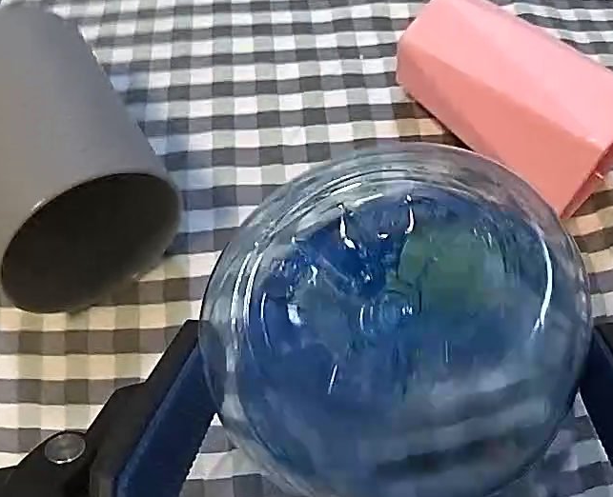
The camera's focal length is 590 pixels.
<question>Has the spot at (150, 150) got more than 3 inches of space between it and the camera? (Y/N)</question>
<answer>Y</answer>
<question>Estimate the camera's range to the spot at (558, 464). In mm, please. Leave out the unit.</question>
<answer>191</answer>
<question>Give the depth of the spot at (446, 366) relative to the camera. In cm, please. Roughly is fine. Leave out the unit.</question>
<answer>9</answer>
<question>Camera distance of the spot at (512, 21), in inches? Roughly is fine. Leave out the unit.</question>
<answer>8</answer>
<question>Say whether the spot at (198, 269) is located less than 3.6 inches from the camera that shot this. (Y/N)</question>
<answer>N</answer>
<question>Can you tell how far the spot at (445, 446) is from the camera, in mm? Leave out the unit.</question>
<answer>92</answer>
